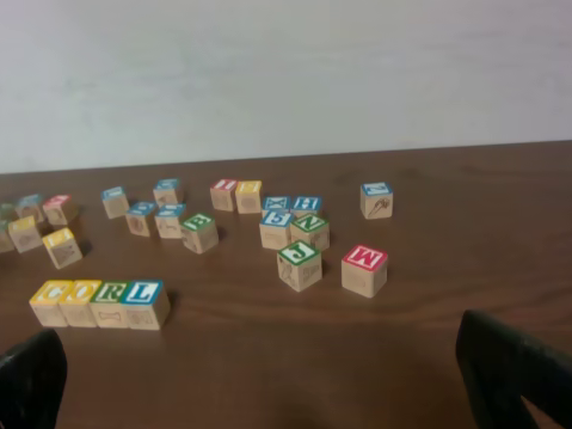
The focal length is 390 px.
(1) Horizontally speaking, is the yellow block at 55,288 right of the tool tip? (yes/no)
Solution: No.
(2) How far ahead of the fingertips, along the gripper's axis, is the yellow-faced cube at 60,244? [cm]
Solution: 30.1 centimetres.
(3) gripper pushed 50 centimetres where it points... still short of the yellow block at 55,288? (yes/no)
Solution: No.
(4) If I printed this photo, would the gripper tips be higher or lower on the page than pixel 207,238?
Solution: Lower.
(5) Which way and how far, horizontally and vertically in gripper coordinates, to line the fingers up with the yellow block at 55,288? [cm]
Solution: 18.1 centimetres to the left and 14.1 centimetres down.
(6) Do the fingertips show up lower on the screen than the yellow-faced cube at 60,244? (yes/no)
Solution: Yes.
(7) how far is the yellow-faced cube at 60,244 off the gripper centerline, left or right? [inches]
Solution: 8.3 inches to the left.
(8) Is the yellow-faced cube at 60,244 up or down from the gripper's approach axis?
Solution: Down.
